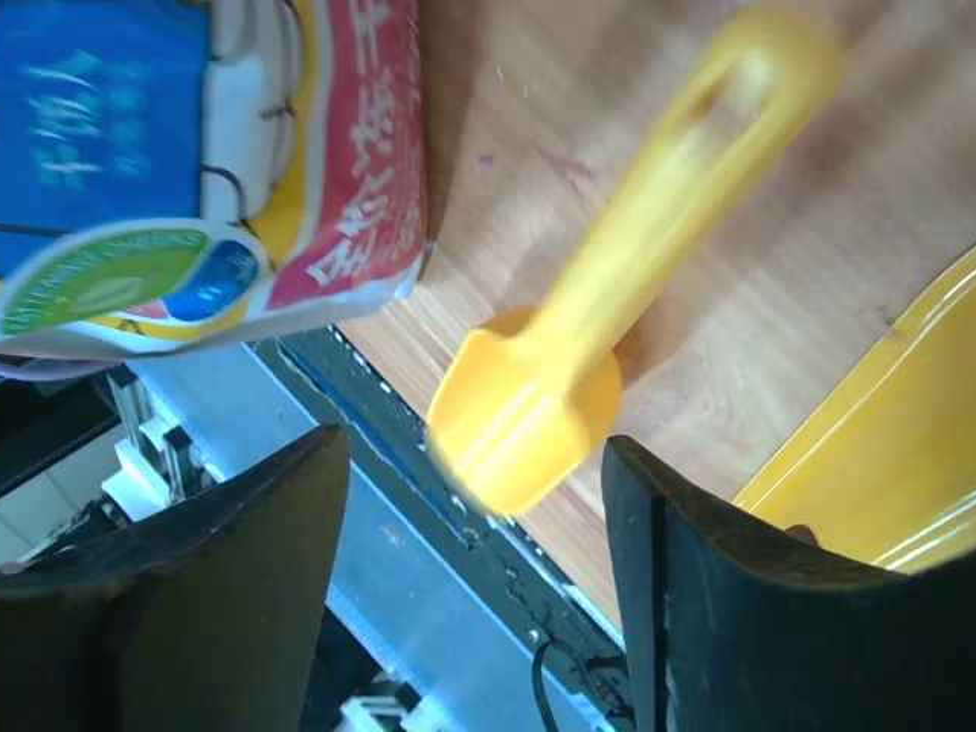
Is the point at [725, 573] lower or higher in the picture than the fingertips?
lower
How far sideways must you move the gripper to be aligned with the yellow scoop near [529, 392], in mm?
15 mm to the right
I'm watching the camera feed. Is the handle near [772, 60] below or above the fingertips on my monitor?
above
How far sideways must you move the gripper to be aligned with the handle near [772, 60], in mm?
59 mm to the right
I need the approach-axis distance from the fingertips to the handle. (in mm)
44 mm
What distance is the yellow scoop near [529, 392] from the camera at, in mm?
195 mm
